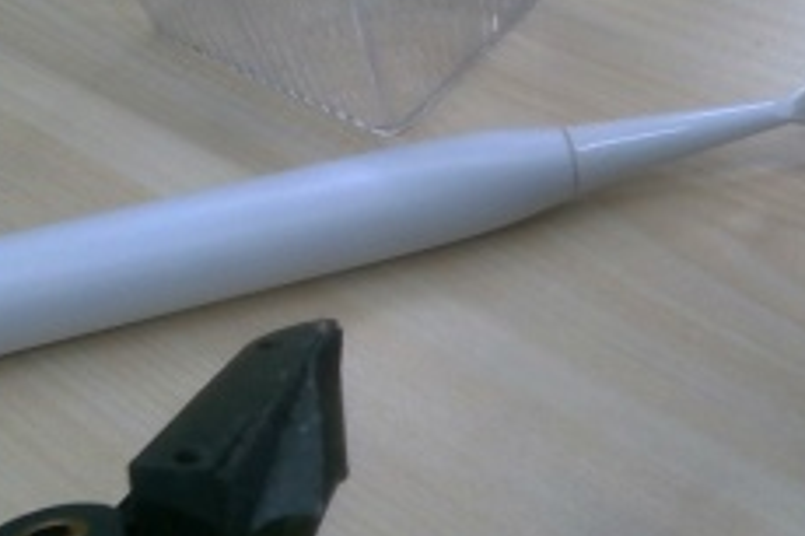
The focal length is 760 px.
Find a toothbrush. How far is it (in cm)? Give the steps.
Position in the image: (8, 292)
Endpoints: (382, 153), (405, 252)
Size in pixels = sqrt((405 - 382)**2 + (252 - 153)**2) = 102 px
True size ~ 2.3 cm
Distance from the camera = focal length * true size / size in pixels = 760 * 2.3 / 102 = 17.1 cm
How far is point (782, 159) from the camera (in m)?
0.19
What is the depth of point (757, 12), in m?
0.22
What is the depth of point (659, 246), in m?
0.18
